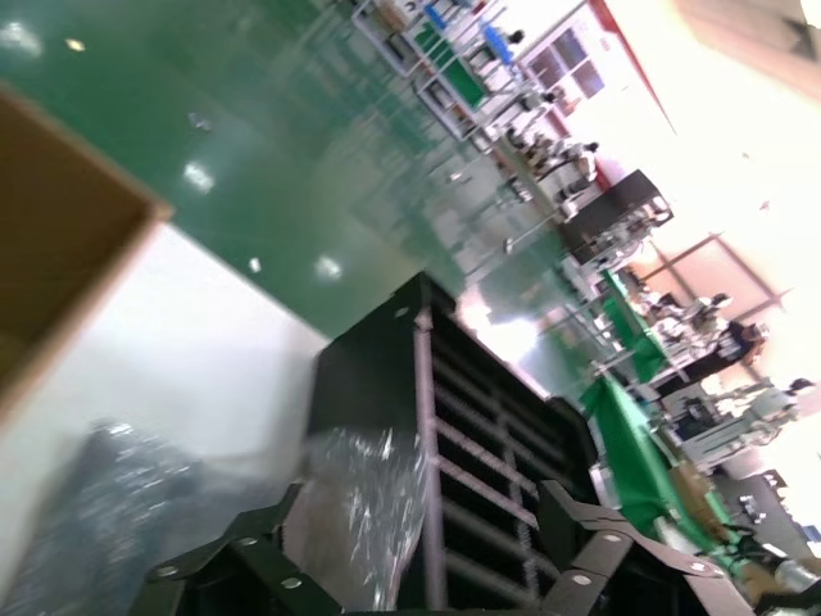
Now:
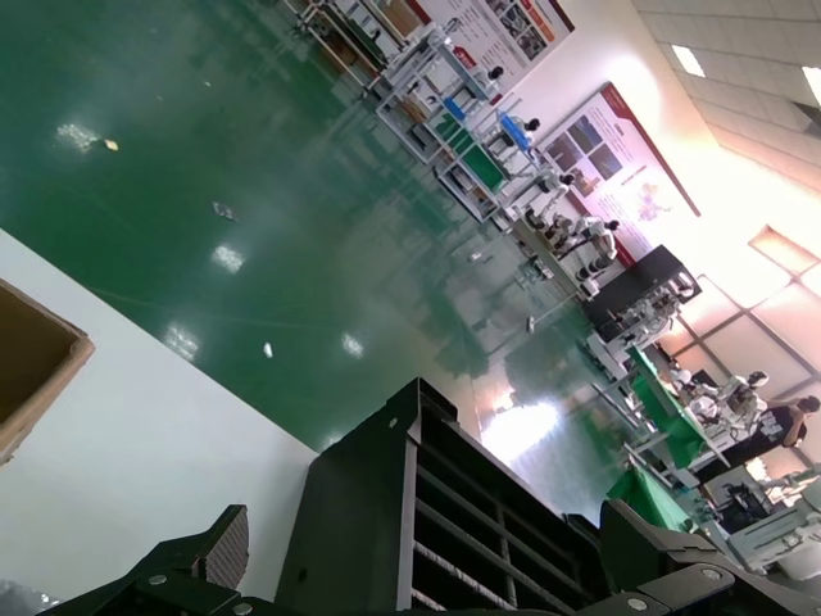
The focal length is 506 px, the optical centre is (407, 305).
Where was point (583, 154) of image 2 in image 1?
[566, 71]
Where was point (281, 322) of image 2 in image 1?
[264, 239]
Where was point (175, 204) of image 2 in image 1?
[146, 114]
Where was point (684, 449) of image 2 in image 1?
[647, 366]
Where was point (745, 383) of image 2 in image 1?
[709, 304]
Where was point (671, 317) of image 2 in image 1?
[643, 241]
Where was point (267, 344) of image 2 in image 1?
[254, 259]
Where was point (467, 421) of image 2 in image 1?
hidden
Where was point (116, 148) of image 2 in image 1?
[80, 48]
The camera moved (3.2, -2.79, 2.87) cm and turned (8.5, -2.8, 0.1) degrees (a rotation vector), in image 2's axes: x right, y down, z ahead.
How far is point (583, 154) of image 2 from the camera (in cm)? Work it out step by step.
In image 1: (566, 71)
Lens distortion: small
Without the rotation = (566, 71) rotated by (-8.5, 2.8, -0.1) degrees = (584, 154)
Shift in x = 584 - 583 = 1 px, too small to triangulate
Depth: about 748.6 cm
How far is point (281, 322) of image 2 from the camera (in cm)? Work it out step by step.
In image 1: (264, 239)
Lens distortion: small
Without the rotation = (264, 239) rotated by (-8.5, 2.8, -0.1) degrees = (291, 315)
Shift in x = 291 - 281 = 10 px
Pixels from centre = 291 - 407 = -116 px
Depth = (focal length * move right - pixels from centre * move ahead) / shift = (506 * 3.2 - (-116) * 2.87) / 10 = (1619.2 - (-332.92)) / 10 = 1952.12 / 10 = 195.2 cm
